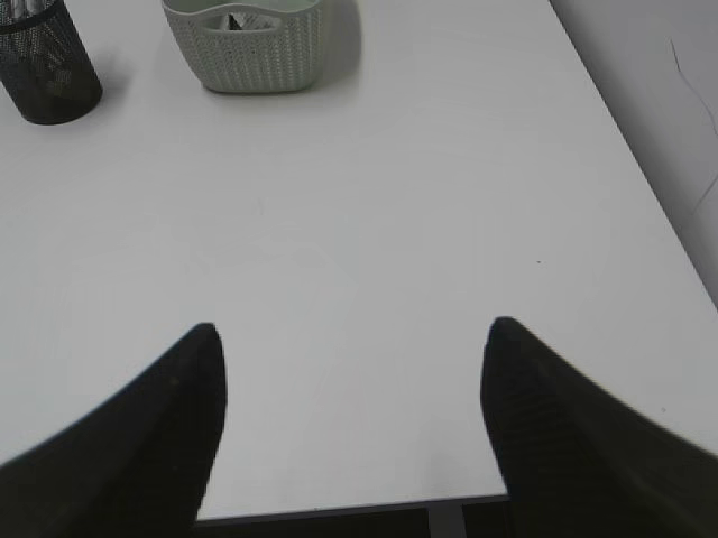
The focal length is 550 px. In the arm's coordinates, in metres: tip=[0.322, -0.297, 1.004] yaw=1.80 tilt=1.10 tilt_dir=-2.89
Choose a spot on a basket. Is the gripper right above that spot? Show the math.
Basket: at (252, 45)
Where the gripper would land: below the picture
Error right in the picture ≈ -0.089 m
Error up in the picture ≈ 0.379 m
Picture right, in the arm's axes = (cos(yaw), sin(yaw)) = (cos(1.80), sin(1.80)) = (-0.227, 0.974)
Picture up, in the arm's axes = (-sin(yaw), cos(yaw)) = (-0.974, -0.227)
Move = error right × picture right + error up × picture up = -0.089 × (-0.227, 0.974) + 0.379 × (-0.974, -0.227) = (-0.349, -0.173) m
Goal = tip + move = (0.322, -0.297) + (-0.349, -0.173) = (-0.027, -0.470) m
Length of the move = √((-0.349)² + (-0.173)²) = 0.390 m
Lined up (within 0.02 m)? 0.390 ≥ 0.02, so no
